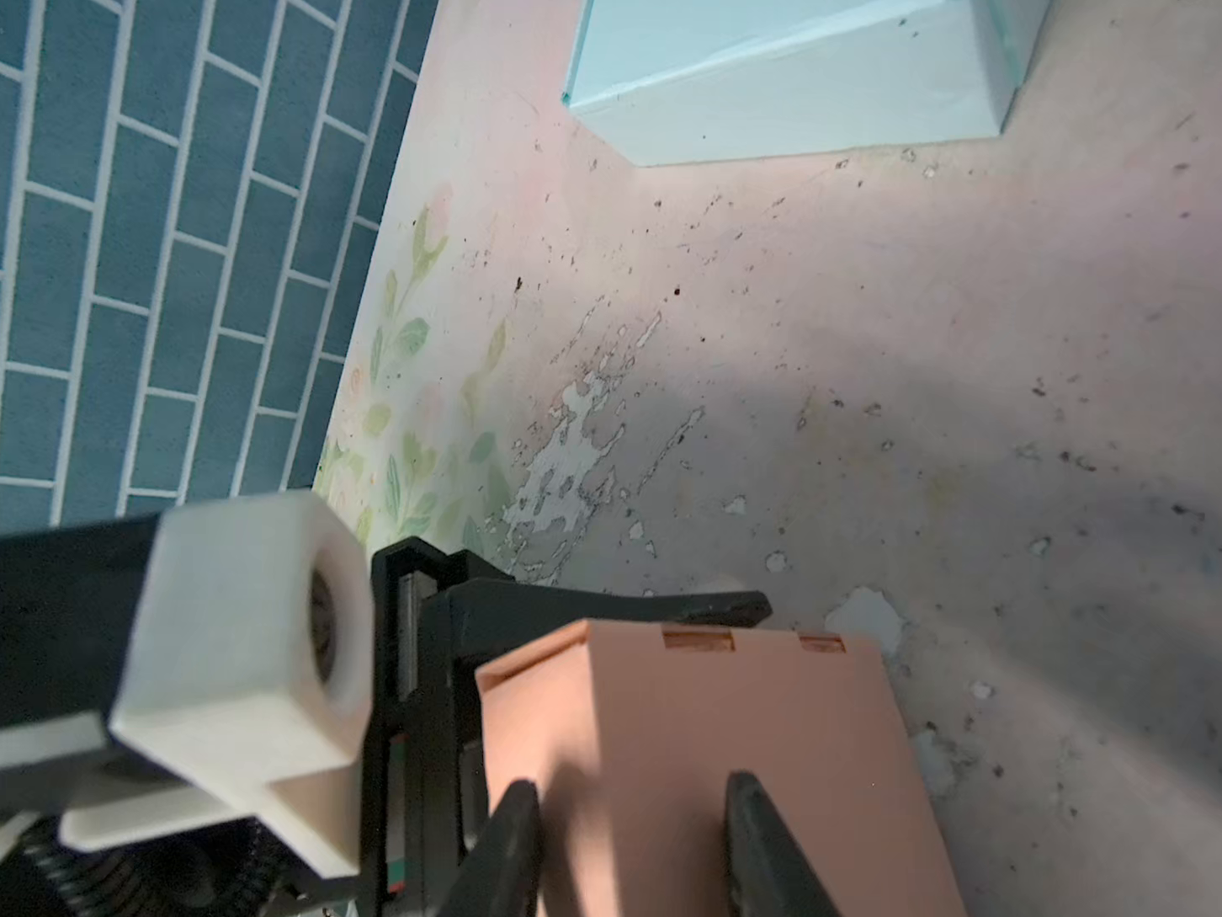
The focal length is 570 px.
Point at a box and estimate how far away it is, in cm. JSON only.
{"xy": [738, 55], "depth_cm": 16.3}
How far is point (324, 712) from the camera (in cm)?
7.8
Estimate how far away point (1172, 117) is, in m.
0.13
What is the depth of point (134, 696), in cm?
6.7
